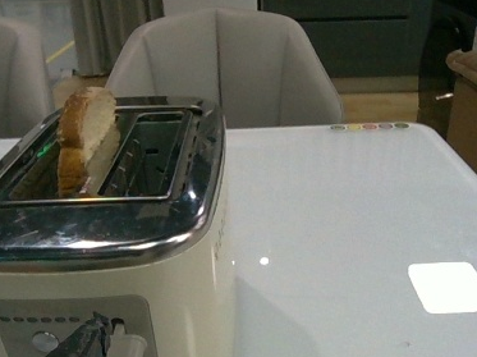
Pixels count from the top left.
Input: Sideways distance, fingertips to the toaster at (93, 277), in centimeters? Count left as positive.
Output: +9
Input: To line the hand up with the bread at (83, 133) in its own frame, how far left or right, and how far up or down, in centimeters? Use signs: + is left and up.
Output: +12, -5
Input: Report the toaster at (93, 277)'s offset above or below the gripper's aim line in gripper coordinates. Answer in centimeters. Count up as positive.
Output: -9
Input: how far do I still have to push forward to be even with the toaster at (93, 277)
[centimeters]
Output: 13
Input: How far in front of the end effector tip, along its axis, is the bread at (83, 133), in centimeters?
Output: 23
